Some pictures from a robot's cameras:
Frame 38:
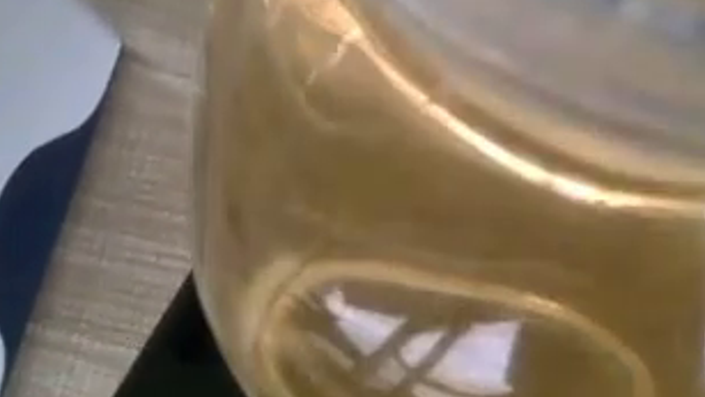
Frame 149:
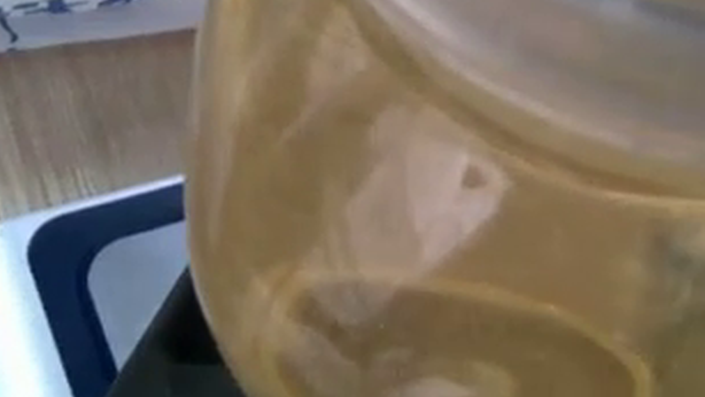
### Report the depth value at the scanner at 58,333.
19.3 cm

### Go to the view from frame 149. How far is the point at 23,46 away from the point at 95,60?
3.2 cm

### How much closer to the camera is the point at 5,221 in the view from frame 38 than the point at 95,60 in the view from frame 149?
14.4 cm

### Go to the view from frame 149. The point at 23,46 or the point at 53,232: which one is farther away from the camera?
The point at 23,46

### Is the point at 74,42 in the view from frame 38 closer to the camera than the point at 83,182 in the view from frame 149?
Yes

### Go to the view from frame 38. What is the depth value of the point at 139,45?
20.3 cm

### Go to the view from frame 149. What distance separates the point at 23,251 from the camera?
19.8 cm

